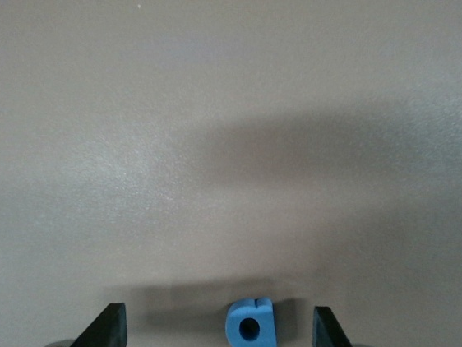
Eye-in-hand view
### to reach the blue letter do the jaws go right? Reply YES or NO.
YES

